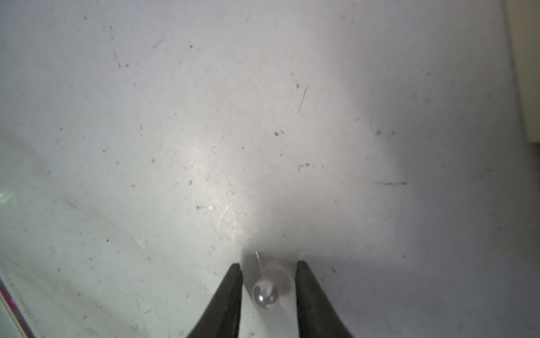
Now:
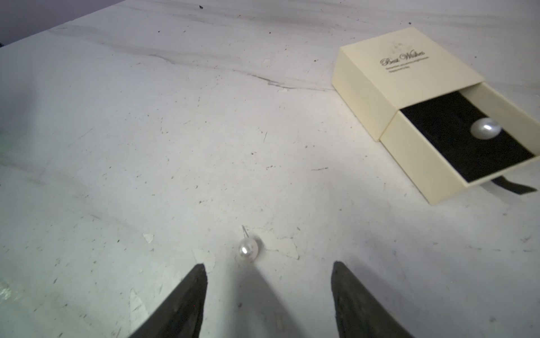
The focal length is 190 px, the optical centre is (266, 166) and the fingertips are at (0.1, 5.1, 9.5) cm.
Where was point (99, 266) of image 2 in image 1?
[96, 263]
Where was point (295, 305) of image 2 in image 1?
out of view
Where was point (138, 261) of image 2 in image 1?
[137, 268]
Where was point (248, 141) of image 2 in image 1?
[270, 105]
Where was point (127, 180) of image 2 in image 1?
[91, 155]
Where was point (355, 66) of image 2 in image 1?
out of view
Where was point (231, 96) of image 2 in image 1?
out of view
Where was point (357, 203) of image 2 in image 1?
[433, 250]
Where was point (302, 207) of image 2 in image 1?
[347, 241]
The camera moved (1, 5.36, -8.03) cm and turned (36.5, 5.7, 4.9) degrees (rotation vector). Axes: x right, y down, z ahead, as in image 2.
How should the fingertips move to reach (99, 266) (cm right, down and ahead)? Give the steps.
Same point in image 1: (96, 263)
Lens distortion: small
Without the rotation = (96, 263) rotated by (-36.5, -5.7, -4.9) degrees = (-169, 674)
Disparity in y = 674 - 266 = 408 px
Pixels from centre = 674 - 166 = 508 px
Depth = (focal length * move down - pixels from centre * move ahead) / disparity = (190 * 5.36 - 508 * (-8.03)) / 408 = (1018.4 - (-4079.24)) / 408 = 5097.64 / 408 = 12.5 cm
Right of the camera ~ -11.1 cm
Down from the camera ~ 6.1 cm
Offset = (right, down, depth) - fingertips = (-11.1, 6.1, 12.5) - (0.1, 5.1, 9.5) = (-11.2, 1.0, 3.0) cm
If I closed now, would that point be between the fingertips? no
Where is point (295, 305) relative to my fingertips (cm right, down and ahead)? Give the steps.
Same point in image 1: out of view, so can't triangulate
Depth ~ 11.0 cm
Right of the camera ~ 1.7 cm
Down from the camera ~ 7.5 cm
Offset = (right, down, depth) - fingertips = (1.7, 7.5, 11.0) - (0.1, 5.1, 9.5) = (1.6, 2.4, 1.5) cm
If I closed now, would that point be between the fingertips? no
